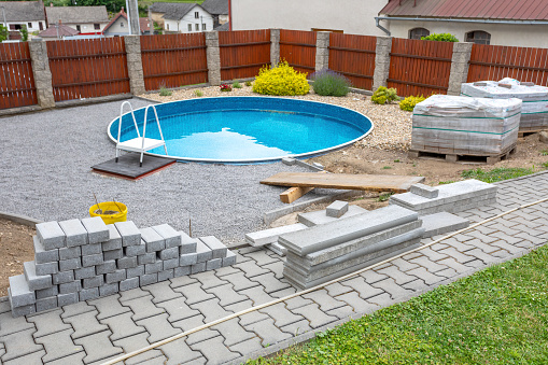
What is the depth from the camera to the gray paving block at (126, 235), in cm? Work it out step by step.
Edges: (124, 221), (133, 245)
True size across the line of sight ≈ 26.0 cm
Size in pixels = sqrt((133 - 124)^2 + (245 - 221)^2) = 26 px
Focal length ≈ 460 px
Distance = focal length * true size / size in pixels = 460 * 26.0 / 26 = 460.0 cm
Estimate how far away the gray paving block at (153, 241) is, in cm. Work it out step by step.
Edges: (148, 227), (157, 251)
True size across the line of sight ≈ 27.2 cm
Size in pixels = sqrt((157 - 148)^2 + (251 - 227)^2) = 26 px
Distance = focal length * true size / size in pixels = 460 * 27.2 / 26 = 481.2 cm
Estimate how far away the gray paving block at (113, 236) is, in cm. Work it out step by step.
Edges: (111, 224), (111, 250)
True size across the line of sight ≈ 26.1 cm
Size in pixels = 250 - 224 = 26 px
Distance = focal length * true size / size in pixels = 460 * 26.1 / 26 = 461.8 cm
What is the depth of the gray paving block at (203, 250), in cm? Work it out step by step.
Edges: (198, 238), (200, 262)
True size across the line of sight ≈ 27.8 cm
Size in pixels = sqrt((200 - 198)^2 + (262 - 238)^2) = 24 px
Distance = focal length * true size / size in pixels = 460 * 27.8 / 24 = 532.8 cm
